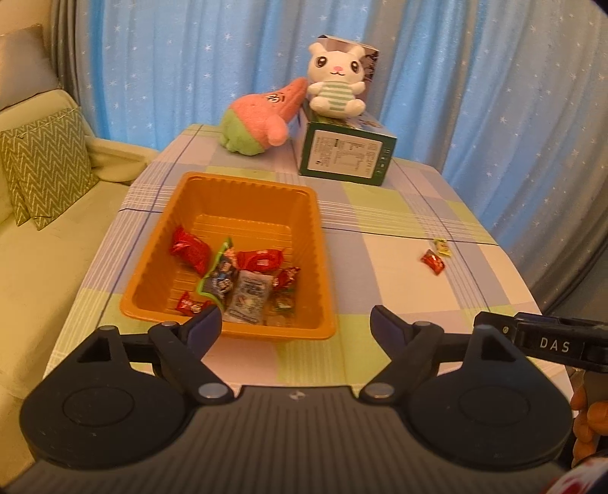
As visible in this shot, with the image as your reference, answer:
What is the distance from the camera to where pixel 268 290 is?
34.3cm

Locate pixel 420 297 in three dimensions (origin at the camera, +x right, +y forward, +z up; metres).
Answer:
(0.192, 0.407, -0.089)

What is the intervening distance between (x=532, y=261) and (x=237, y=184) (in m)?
1.298

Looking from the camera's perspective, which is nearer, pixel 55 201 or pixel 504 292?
pixel 504 292

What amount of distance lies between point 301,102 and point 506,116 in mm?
717

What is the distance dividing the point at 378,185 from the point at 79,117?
1.187 m

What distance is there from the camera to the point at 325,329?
0.865ft

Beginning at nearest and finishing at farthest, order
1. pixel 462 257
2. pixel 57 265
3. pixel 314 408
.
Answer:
1. pixel 314 408
2. pixel 462 257
3. pixel 57 265

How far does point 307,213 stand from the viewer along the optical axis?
1.383ft

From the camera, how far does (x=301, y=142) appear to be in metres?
0.599

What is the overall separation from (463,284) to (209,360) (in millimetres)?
434

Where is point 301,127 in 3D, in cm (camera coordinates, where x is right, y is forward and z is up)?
(1.1, 61.6, 25.9)

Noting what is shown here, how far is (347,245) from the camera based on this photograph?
1.538 ft

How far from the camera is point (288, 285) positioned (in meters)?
0.354

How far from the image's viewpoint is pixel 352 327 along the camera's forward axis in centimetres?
34.8

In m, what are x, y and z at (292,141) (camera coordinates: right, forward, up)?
(-0.013, 0.750, 0.273)

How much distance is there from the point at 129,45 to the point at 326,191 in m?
1.060

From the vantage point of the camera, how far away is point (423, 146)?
0.871m

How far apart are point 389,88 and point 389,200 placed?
1.411 ft

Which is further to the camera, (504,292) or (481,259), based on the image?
(481,259)

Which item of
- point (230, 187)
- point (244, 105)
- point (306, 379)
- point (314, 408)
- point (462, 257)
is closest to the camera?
point (314, 408)

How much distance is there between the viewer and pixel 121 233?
0.387 metres
